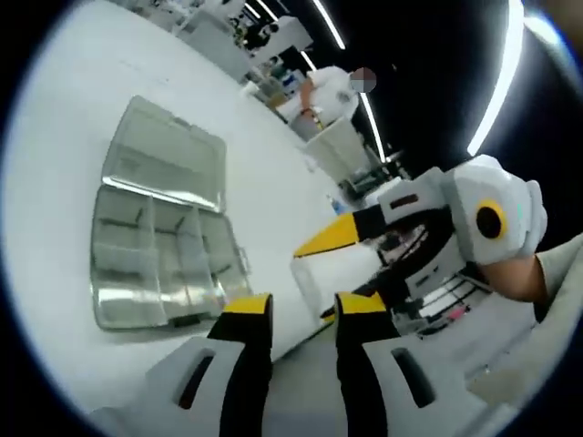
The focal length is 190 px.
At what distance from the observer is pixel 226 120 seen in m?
0.505

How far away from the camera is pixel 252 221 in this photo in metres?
0.359

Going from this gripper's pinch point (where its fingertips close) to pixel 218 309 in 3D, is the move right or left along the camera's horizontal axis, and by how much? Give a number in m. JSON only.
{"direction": "left", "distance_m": 0.068}

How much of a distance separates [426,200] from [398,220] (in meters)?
0.030

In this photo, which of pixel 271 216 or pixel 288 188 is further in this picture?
pixel 288 188

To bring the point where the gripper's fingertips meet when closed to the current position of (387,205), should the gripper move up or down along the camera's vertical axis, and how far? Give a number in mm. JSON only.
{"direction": "up", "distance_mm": 56}

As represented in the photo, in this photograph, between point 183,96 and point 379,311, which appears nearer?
point 379,311

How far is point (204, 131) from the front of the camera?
0.767 ft

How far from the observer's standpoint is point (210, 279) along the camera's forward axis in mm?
154

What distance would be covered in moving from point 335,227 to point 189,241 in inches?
5.82

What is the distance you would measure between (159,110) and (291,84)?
12.452 ft

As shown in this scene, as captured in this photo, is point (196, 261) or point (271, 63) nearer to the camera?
point (196, 261)

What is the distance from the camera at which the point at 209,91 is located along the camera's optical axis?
51.2cm

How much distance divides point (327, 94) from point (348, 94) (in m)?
0.181

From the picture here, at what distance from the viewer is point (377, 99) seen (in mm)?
3533

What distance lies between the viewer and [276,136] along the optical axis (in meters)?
0.906

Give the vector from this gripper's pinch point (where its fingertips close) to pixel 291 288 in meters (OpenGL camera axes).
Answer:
(-0.012, -0.091, -0.219)

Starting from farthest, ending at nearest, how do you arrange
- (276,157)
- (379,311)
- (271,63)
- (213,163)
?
(271,63) → (276,157) → (213,163) → (379,311)

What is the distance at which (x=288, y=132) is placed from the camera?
4.103 feet

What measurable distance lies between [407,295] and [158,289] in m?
0.188

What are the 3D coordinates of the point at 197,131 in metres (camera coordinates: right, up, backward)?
(-0.141, 0.111, -0.223)

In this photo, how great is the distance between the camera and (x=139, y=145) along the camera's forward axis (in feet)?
0.485

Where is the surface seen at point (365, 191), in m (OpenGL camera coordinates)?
(0.755, 0.238, -2.115)

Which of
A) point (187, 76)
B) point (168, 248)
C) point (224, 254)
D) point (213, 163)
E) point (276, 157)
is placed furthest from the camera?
point (276, 157)

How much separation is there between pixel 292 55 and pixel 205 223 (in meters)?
4.452

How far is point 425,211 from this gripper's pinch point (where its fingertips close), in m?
0.114

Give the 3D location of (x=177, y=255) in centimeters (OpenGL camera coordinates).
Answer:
(-13.9, -4.9, -18.5)
